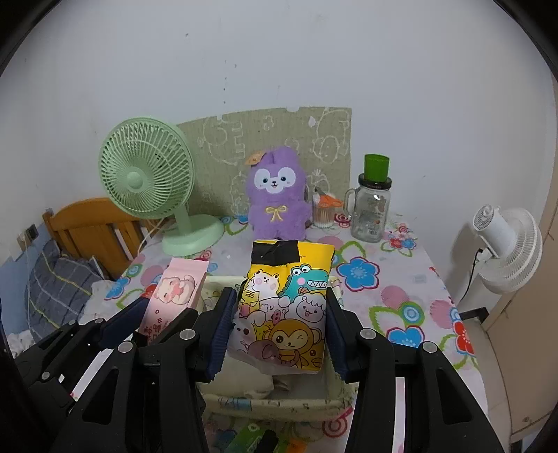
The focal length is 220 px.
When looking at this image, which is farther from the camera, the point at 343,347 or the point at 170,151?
the point at 170,151

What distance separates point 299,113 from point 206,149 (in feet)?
0.83

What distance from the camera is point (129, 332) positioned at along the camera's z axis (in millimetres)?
115

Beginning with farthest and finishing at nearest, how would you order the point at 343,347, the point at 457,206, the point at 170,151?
the point at 457,206, the point at 170,151, the point at 343,347

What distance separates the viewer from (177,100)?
0.43 m

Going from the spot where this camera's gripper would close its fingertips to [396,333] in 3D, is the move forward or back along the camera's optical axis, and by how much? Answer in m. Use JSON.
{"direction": "forward", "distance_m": 0.131}

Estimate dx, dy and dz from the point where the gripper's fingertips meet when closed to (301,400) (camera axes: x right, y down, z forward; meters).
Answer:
(0.018, 0.091, 0.003)

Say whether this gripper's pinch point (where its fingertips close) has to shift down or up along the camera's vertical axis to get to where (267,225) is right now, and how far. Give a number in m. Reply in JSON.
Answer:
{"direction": "up", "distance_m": 0.065}

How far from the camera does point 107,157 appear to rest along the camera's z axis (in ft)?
0.97

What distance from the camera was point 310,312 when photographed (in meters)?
0.10

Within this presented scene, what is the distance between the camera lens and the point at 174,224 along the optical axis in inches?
21.93

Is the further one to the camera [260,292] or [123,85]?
[123,85]

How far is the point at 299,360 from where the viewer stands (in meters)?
0.09

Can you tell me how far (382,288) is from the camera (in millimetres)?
337

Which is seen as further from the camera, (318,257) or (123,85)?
(123,85)

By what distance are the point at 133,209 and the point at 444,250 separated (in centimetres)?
93.2

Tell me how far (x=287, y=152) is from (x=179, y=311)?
1.422 feet

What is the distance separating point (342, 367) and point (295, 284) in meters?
0.05

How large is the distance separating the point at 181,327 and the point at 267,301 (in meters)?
0.06

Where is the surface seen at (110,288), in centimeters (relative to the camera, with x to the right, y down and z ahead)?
(-50.2, 14.9, 48.8)

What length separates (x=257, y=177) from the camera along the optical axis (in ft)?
1.51

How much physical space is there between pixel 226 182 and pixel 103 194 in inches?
19.97

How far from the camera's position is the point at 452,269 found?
64.9 centimetres

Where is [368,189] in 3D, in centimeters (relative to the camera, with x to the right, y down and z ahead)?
(17.9, -9.8, 39.1)

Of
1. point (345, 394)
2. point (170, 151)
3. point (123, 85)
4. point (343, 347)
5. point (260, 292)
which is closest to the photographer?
point (343, 347)

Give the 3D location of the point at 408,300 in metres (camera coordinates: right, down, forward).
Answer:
(0.221, 0.105, 0.304)

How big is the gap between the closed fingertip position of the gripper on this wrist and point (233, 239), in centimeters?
39.4
